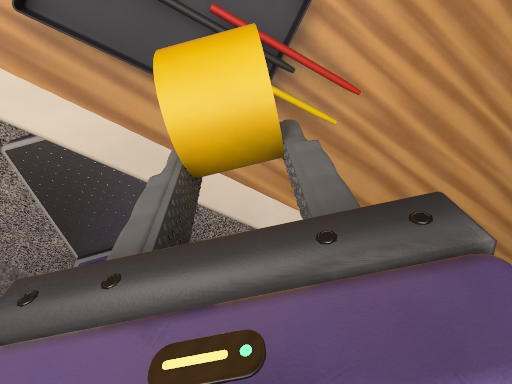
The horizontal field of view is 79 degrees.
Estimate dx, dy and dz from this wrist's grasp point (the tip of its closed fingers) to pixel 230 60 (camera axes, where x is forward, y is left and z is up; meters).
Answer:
(-0.047, 0.001, 0.034)

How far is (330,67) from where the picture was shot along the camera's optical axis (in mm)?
527

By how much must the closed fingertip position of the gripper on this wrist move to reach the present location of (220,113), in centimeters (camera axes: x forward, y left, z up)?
(-4.5, 0.5, 1.1)

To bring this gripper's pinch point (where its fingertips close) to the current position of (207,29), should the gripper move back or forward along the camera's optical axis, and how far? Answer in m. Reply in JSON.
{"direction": "forward", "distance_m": 0.285}

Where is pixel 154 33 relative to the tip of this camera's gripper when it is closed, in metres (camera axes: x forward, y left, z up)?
(0.277, 0.140, 0.210)

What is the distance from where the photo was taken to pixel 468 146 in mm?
649

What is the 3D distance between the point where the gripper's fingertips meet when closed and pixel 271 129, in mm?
44

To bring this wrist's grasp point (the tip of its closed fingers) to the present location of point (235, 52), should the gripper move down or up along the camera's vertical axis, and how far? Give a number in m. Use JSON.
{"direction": "up", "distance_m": 0.037}

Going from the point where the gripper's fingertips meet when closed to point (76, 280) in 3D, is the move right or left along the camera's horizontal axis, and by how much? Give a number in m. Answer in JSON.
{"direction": "left", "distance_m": 0.033}

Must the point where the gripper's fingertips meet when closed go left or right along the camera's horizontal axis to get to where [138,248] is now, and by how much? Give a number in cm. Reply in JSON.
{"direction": "left", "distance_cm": 2.7}

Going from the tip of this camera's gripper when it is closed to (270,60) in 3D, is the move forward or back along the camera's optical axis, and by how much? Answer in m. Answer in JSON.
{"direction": "forward", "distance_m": 0.290}

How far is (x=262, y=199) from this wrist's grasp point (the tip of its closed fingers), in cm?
45.2

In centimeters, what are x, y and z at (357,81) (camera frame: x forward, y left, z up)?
(54.6, -17.8, 19.3)

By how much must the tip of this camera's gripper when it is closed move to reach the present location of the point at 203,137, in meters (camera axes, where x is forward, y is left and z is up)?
(-0.040, 0.014, 0.001)

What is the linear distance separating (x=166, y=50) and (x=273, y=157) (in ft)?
0.240

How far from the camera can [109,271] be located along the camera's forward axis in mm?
76

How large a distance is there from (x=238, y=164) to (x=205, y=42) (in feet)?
0.196

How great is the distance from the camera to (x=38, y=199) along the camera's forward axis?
1.342m

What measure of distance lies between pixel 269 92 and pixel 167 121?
4.7 centimetres

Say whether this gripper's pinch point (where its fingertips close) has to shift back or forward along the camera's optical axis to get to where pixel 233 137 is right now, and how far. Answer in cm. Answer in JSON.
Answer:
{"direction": "back", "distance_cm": 3.9}
